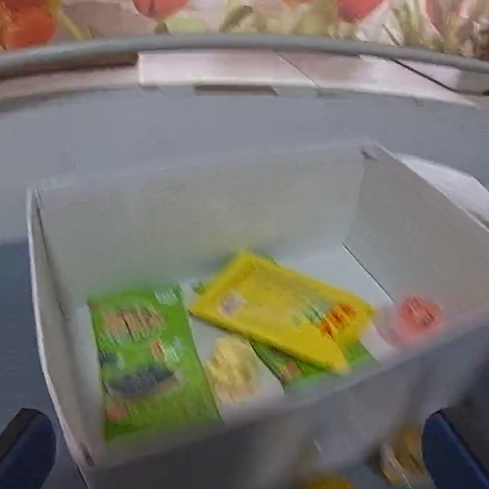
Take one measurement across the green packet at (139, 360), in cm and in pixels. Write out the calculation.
True size ≈ 7.1 cm
Opposite edges: (99, 368), (196, 350)
Size in pixels = √((196 − 99)² + (368 − 350)²) = 99 px
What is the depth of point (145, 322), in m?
0.333
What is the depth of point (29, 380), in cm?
29.8
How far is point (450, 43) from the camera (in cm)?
47.8
